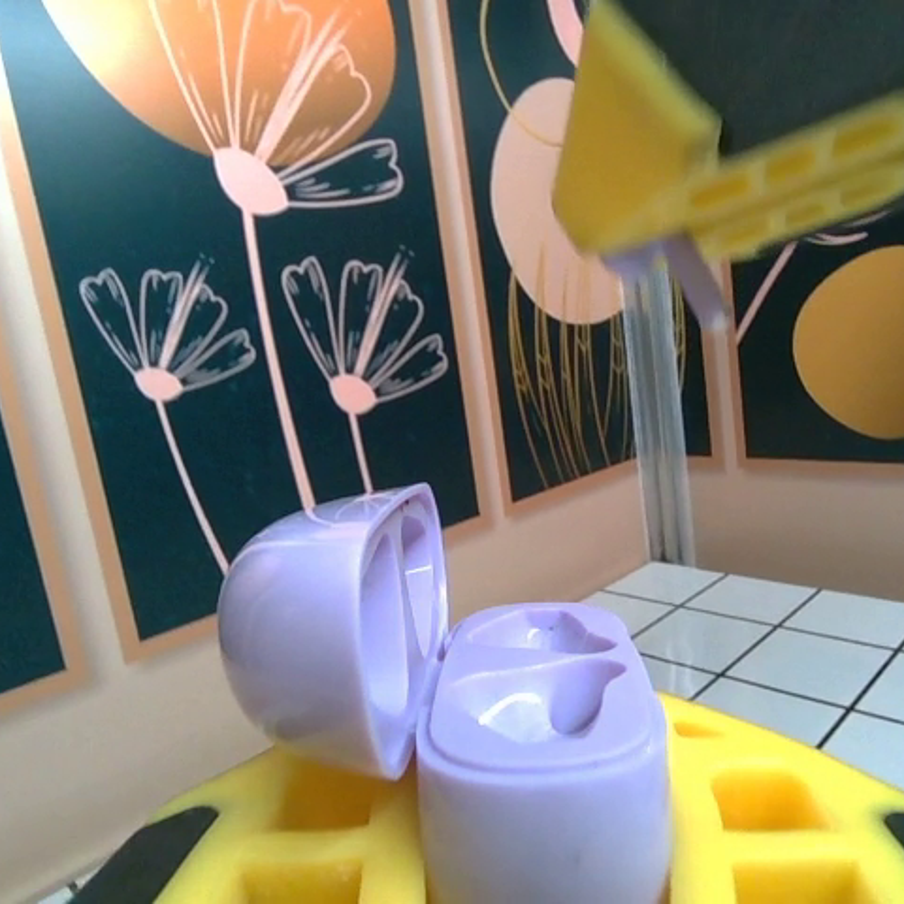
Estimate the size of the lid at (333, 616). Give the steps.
Physical size ~ 2.5 cm
Edge pixels: (333, 501), (333, 765)
Size in pixels = 765 - 501 = 264 px
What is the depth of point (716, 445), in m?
0.852
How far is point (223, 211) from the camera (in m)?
0.518
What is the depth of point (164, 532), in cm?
49.7
